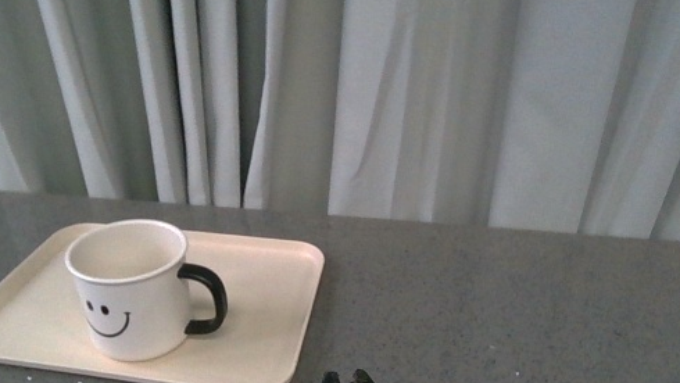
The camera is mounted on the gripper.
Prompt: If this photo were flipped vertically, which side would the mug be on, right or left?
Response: left

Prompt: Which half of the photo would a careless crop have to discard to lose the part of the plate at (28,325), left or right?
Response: left

